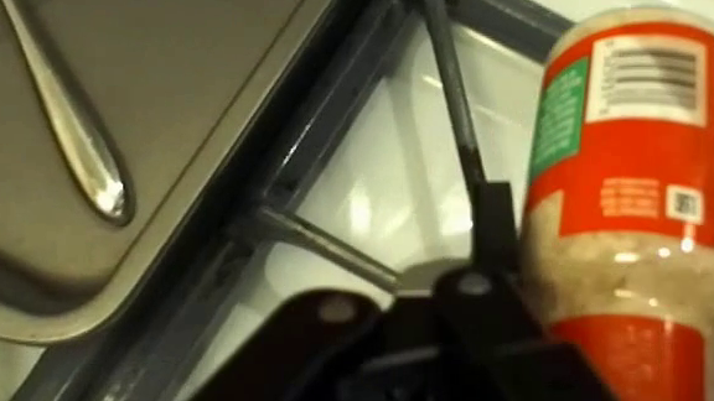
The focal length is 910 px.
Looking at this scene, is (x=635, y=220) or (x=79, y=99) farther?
(x=79, y=99)

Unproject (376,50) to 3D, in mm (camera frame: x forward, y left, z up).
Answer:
(354, -8, 59)

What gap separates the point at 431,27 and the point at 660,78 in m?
0.181

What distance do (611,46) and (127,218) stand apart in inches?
7.23

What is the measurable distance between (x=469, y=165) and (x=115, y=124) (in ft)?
0.392

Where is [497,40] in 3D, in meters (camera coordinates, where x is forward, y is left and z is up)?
(0.366, -0.058, 0.066)

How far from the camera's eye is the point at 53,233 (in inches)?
11.80

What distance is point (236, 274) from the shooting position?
0.325 metres

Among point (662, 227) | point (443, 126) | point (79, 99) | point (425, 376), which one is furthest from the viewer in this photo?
point (443, 126)

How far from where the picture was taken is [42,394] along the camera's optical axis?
303 millimetres

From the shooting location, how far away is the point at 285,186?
32.8 cm

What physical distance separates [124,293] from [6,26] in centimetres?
12.9

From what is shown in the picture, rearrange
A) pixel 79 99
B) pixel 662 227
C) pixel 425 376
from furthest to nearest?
pixel 79 99 → pixel 662 227 → pixel 425 376

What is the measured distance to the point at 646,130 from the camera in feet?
0.492

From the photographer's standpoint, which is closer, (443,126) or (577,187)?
(577,187)

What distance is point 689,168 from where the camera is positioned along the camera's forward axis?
0.478 feet

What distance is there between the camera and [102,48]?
0.323 m

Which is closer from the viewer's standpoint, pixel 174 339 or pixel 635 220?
pixel 635 220

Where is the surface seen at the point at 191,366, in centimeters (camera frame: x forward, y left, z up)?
(33.8, 5.7, -5.8)

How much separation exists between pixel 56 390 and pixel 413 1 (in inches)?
7.34

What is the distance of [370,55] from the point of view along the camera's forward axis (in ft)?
1.156

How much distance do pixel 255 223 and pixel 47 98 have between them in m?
0.078

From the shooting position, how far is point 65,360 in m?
0.308
